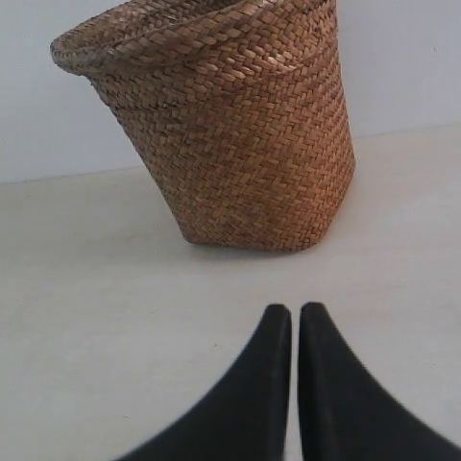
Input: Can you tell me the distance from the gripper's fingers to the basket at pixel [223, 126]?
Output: Distance is 277mm.
